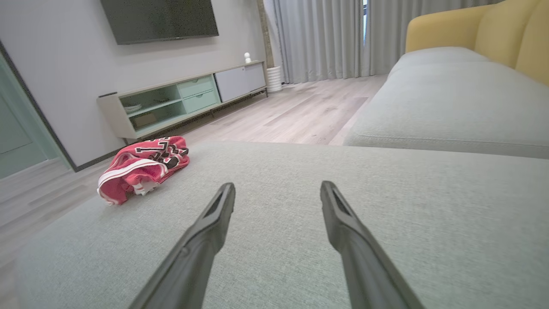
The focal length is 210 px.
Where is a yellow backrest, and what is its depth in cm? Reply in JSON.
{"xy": [504, 22], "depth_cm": 115.3}
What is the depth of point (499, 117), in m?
0.44
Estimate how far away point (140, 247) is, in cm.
26.8
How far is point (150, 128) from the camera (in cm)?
183.9
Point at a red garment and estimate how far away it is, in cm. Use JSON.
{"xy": [147, 161], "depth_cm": 37.2}
